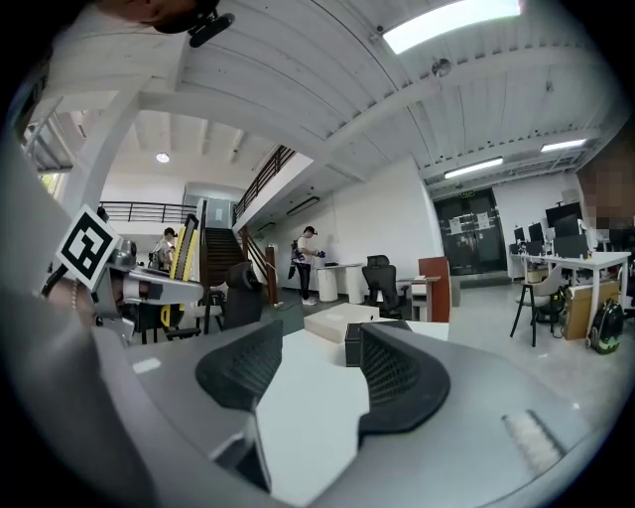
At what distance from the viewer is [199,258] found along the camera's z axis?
2322 millimetres

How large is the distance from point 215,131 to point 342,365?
16.125 ft

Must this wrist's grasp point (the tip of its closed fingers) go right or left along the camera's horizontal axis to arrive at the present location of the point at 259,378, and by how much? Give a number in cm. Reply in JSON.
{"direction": "left", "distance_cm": 2.8}

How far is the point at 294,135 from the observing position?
1.583m

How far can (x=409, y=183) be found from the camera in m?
2.341

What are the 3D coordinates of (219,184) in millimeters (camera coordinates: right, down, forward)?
(-3690, -2378, 4518)

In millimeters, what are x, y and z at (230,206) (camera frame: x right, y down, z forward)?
(-3954, -1861, 5751)

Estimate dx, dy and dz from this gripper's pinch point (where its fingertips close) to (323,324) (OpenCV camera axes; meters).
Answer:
(0.017, 0.270, 0.491)

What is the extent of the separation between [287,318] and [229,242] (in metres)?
3.975

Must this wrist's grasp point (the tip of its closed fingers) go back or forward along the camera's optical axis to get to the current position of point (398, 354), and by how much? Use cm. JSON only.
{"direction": "back", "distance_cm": 5.2}

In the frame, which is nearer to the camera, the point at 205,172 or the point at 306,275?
the point at 306,275

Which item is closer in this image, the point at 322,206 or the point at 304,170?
the point at 304,170

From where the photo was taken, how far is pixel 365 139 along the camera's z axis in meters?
1.962

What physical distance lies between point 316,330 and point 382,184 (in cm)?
291.6

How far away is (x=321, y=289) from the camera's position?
3.099 meters

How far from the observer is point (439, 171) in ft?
7.938

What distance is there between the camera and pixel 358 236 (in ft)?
10.041

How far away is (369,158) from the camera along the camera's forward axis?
2436 mm

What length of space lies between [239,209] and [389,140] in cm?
566.7

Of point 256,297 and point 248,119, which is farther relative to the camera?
point 248,119

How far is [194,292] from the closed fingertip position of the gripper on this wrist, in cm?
16.8

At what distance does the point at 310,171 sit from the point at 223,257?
3.651 meters

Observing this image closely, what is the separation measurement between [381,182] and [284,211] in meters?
3.026

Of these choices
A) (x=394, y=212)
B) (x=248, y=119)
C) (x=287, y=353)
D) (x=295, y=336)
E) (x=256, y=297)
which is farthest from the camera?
(x=394, y=212)

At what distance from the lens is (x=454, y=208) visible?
3.360 meters

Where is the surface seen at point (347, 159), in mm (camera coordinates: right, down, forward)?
(455, -1582, 2349)

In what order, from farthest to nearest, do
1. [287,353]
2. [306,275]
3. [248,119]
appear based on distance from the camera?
[306,275] → [248,119] → [287,353]
